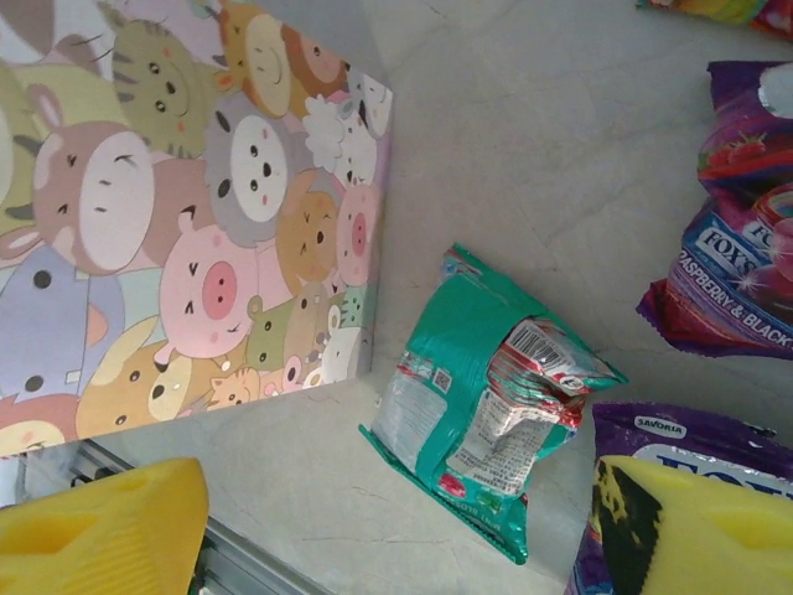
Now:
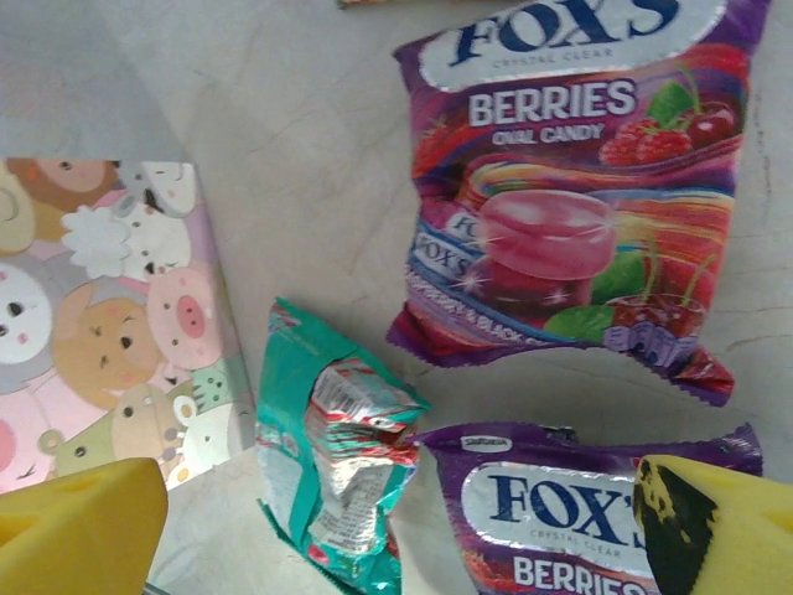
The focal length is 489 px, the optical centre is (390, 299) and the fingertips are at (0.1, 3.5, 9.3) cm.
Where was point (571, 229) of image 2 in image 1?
out of view
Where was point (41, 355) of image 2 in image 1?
[271, 222]
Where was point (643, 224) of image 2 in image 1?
out of view
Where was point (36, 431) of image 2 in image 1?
[250, 292]
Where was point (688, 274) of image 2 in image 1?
out of view
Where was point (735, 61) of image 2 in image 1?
out of view
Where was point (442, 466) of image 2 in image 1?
[607, 437]
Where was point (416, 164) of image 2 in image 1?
[710, 168]
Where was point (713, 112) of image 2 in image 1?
out of view
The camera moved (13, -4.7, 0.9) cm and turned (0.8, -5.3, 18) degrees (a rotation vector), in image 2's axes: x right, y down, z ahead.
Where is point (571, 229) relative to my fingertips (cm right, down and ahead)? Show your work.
Same point in image 1: out of view, so can't triangulate
Estimated depth ≈ 15.7 cm
Right of the camera = (x - centre x) * depth / focal length = (571 - 390) * 15.7 / 489 = 5.8 cm
Down from the camera = (y - centre y) * depth / focal length = (229 - 299) * 15.7 / 489 = -2.2 cm
From the fingertips = (right, down, depth) - fingertips = (5.8, -2.2, 15.7) - (0.1, 3.5, 9.3) = (5.7, -5.7, 6.4) cm
Between the fingers? no
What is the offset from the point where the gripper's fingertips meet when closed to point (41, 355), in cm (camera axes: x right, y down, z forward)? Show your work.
Same point in image 1: (271, 222)
Lens distortion: small
With the camera's turn undone = (271, 222) rotated by (-0.8, 5.3, -18) degrees = (301, 263)
Shift in x = 301 - 41 = 260 px
Pixels from centre = 301 - 390 = -89 px
Depth = (focal length * move right - pixels from centre * move ahead) / shift = (489 * 13 - (-89) * 0.9) / 260 = (6357 - (-80.1)) / 260 = 6437.1 / 260 = 24.8 cm
Right of the camera ≈ -18.0 cm
Down from the camera ≈ 2.9 cm
From the fingertips = (right, down, depth) - fingertips = (-18.0, 2.9, 24.8) - (0.1, 3.5, 9.3) = (-18.1, -0.6, 15.5) cm
Between the fingers? no
